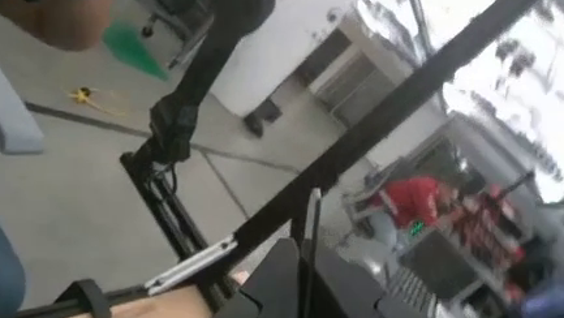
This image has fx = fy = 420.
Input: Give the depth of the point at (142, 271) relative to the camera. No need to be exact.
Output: 198 cm
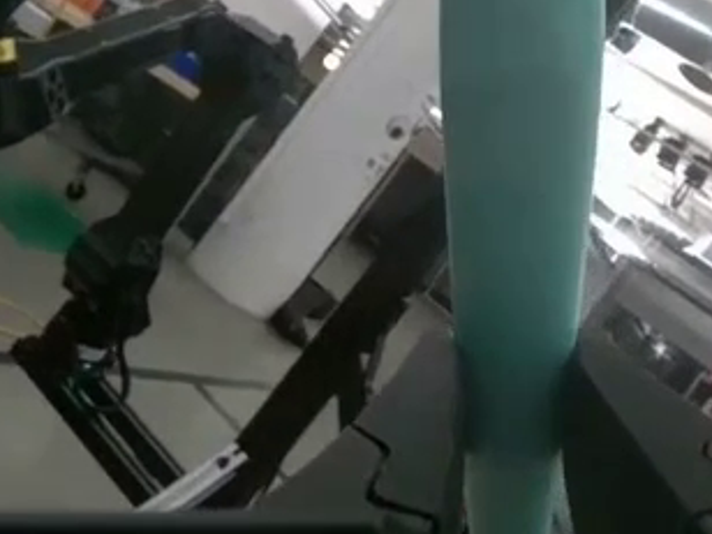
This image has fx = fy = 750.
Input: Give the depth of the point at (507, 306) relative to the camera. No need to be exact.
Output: 9 cm
